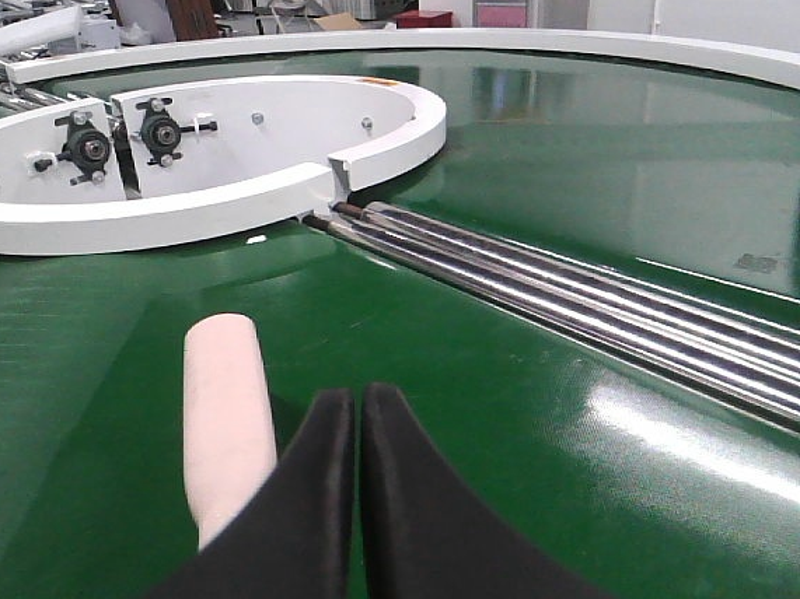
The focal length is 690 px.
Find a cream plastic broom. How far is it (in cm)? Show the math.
Position in the image: (229, 399)
Edges: (182, 431), (273, 431)
Span in the image = 273 - 182 = 91 px
Actual span ≈ 4.0 cm
Depth = focal length · actual span / span in the image = 690 · 4.0 / 91 = 30.3 cm
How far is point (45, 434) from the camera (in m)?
0.388
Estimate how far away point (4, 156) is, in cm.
91.3
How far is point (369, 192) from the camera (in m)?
0.724
